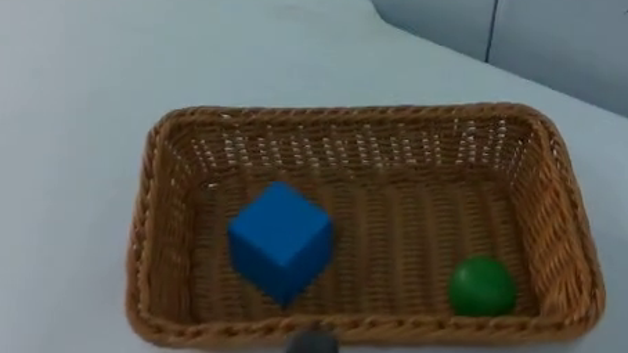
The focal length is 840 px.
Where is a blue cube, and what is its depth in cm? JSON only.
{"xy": [281, 240], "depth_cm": 53.4}
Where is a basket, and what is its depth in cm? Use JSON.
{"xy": [152, 218], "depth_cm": 55.7}
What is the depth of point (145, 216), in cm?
55.8
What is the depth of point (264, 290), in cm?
56.9
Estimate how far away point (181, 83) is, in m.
0.736
